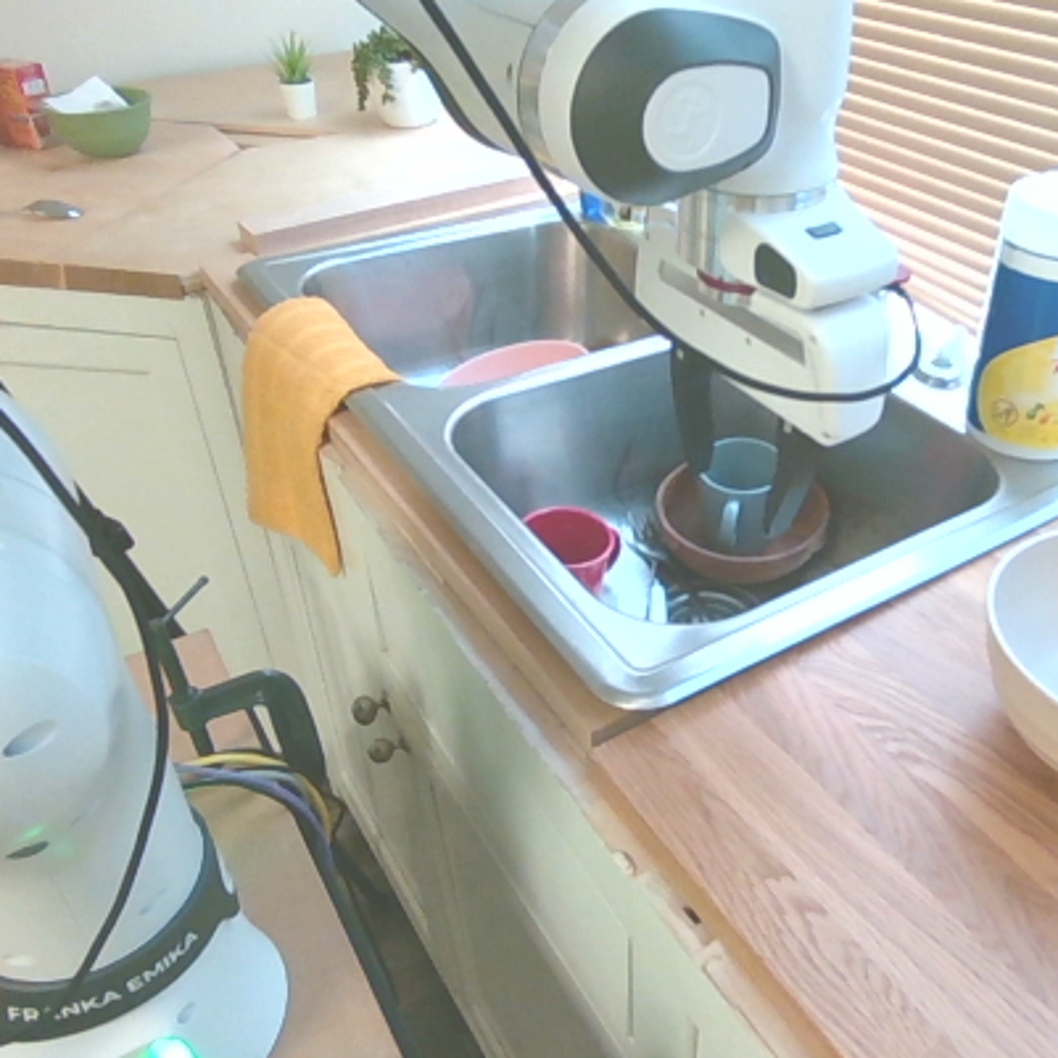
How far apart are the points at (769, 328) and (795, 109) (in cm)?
11.9
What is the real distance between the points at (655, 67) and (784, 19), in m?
0.083
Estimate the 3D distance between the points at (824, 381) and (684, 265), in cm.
14.0
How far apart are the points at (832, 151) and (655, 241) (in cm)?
14.0
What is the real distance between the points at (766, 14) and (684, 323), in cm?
20.8
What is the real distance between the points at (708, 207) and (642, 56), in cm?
11.8
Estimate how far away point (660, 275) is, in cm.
65.2
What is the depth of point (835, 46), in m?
0.497
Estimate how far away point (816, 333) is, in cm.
53.1
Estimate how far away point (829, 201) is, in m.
0.547
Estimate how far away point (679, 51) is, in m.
0.437
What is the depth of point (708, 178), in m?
0.473
